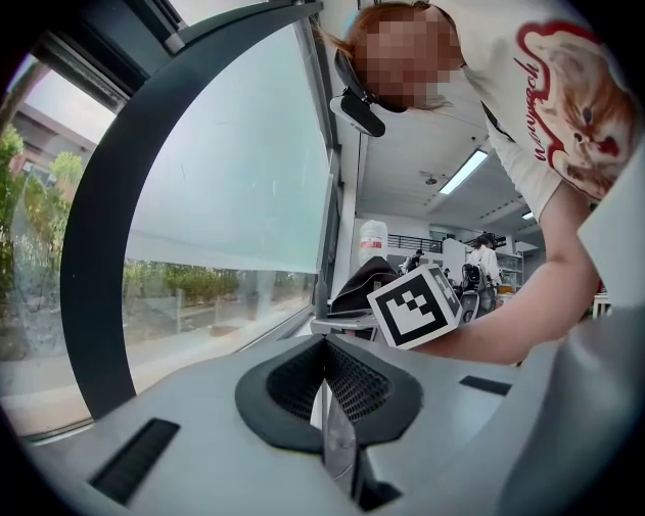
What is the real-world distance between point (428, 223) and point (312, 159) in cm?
509.5

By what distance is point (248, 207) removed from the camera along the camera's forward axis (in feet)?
1.640

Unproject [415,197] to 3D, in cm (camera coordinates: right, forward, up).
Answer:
(243.9, 352.7, 158.4)

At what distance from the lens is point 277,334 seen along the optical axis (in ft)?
2.489

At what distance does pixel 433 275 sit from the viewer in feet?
0.410

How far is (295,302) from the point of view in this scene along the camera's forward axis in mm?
1373

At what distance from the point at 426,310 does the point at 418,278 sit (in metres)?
0.029

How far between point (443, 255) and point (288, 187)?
17.996 feet

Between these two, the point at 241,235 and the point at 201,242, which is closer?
the point at 201,242

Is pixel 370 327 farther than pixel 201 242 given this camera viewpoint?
No

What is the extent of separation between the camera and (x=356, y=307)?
0.460m

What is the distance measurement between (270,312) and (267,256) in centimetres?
42.3

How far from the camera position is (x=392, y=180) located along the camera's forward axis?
121.58 inches

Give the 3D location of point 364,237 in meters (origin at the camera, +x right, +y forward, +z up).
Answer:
(0.400, 1.432, 0.196)

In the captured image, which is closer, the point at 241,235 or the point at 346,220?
the point at 241,235

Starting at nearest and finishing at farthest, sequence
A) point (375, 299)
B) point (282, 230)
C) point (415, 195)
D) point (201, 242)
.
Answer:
point (375, 299) → point (201, 242) → point (282, 230) → point (415, 195)

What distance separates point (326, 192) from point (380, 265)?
158.5 cm

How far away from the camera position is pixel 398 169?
2687 millimetres

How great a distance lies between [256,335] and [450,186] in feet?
12.115

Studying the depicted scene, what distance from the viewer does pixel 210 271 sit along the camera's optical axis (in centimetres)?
39.8

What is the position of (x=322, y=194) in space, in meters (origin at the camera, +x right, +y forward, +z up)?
(0.000, 1.637, 0.707)

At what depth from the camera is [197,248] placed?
317 millimetres

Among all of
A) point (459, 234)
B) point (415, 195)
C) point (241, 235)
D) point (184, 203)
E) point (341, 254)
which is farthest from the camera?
point (459, 234)
